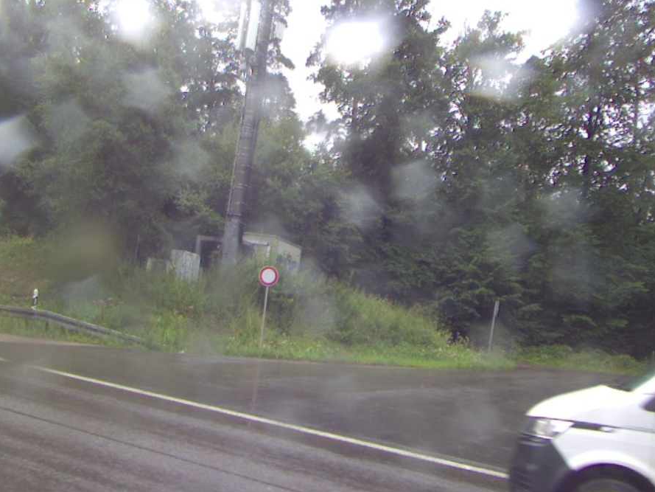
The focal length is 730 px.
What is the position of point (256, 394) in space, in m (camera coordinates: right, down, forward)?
(-2.21, 4.44, 22.28)

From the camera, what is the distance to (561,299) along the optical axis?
55.3 m

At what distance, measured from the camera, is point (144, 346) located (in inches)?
797

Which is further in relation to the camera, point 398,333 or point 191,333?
point 398,333

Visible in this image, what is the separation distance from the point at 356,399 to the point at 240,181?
1866 cm

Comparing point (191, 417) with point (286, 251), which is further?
point (286, 251)

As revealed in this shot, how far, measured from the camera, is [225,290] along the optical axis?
2548cm

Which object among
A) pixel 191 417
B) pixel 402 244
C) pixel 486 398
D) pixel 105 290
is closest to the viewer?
pixel 191 417

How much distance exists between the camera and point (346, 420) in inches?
441

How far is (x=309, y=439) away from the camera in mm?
9106

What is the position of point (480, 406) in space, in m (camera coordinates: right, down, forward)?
(3.22, 3.28, 15.55)

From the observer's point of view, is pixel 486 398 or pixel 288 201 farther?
pixel 288 201

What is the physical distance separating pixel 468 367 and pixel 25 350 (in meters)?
16.0

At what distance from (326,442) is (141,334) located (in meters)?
12.5

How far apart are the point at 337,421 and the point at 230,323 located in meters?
13.5

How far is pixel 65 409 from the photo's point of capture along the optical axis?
865cm

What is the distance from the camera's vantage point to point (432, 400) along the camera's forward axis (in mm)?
15069

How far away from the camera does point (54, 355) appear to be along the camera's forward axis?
20.2m

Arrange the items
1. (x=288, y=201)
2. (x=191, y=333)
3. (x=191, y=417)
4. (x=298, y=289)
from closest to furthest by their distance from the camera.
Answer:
(x=191, y=417)
(x=191, y=333)
(x=298, y=289)
(x=288, y=201)

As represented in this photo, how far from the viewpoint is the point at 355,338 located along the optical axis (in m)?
27.2

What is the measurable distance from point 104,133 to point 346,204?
21364 millimetres

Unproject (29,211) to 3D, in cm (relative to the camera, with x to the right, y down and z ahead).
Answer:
(-1333, -149, 3178)

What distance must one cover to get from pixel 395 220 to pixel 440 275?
4.50 m
